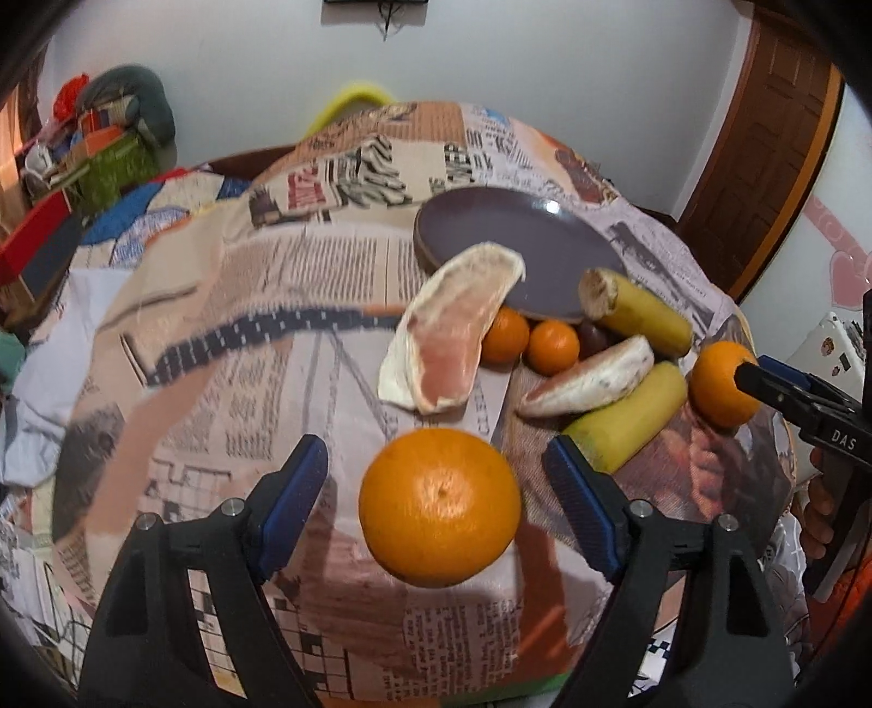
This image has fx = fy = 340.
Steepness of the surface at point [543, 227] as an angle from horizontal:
14°
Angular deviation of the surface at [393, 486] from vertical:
58°
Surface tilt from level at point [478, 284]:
18°
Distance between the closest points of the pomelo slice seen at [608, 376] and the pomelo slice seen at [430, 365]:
2.7cm
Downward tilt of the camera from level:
50°
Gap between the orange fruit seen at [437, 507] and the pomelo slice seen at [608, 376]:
5.0cm
